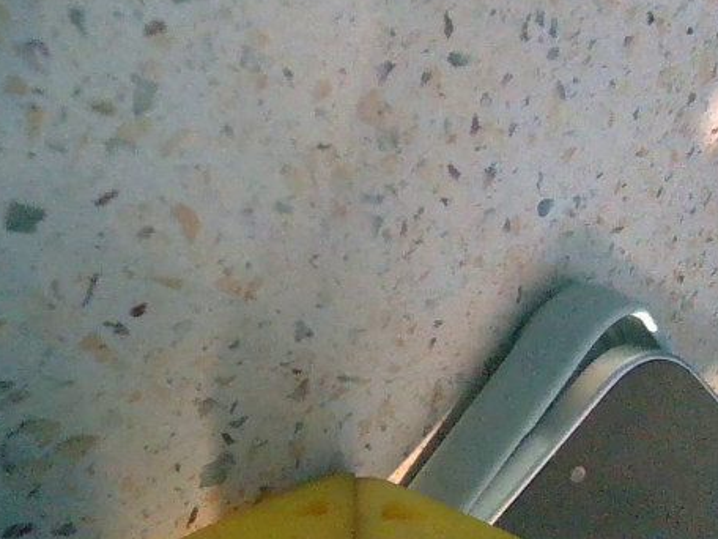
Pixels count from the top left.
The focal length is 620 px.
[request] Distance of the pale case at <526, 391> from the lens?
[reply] 94 mm
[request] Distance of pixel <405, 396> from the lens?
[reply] 93 mm
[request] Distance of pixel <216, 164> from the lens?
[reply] 62 mm
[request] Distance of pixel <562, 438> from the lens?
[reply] 99 mm
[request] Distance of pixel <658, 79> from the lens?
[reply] 105 mm
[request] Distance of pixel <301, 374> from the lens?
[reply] 78 mm
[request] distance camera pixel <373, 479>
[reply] 86 mm
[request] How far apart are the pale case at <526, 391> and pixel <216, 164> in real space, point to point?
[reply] 59 mm
